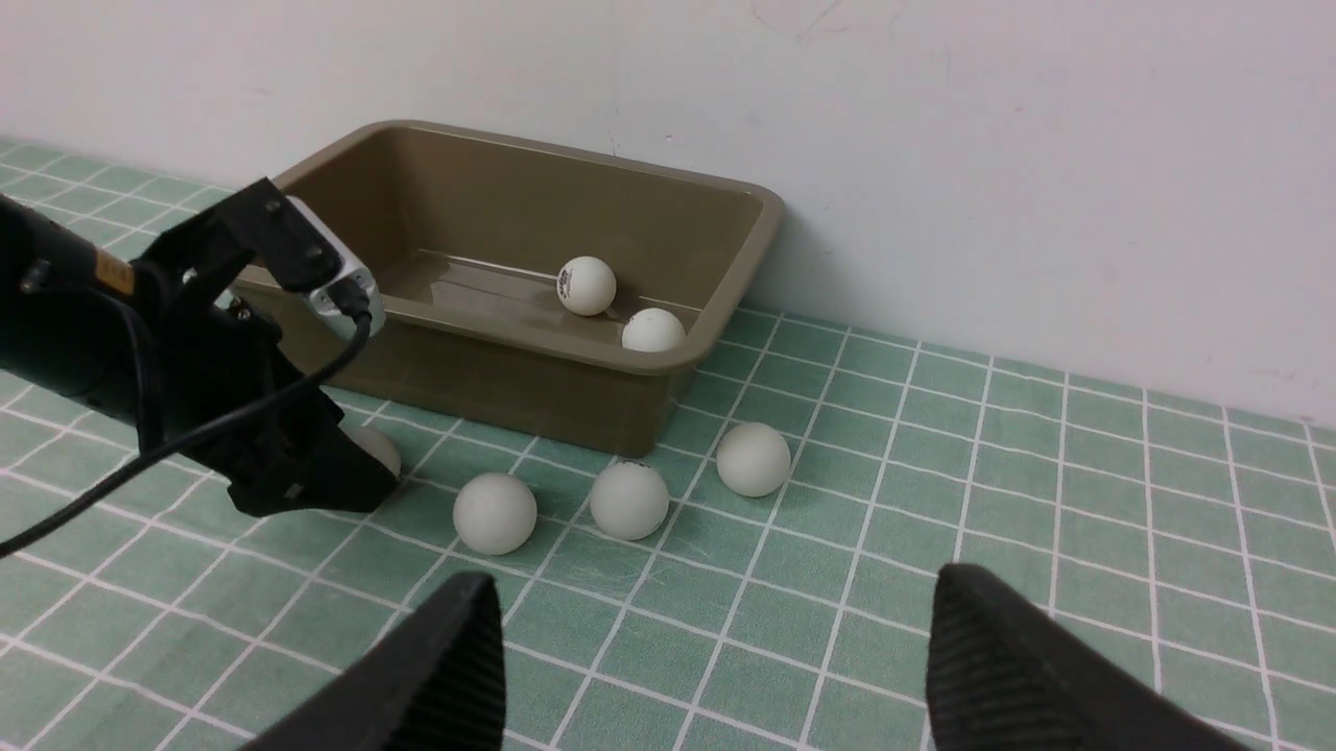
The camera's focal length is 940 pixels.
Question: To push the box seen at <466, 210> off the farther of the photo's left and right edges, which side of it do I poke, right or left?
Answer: Left.

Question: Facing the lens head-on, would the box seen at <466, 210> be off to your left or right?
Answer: Right.

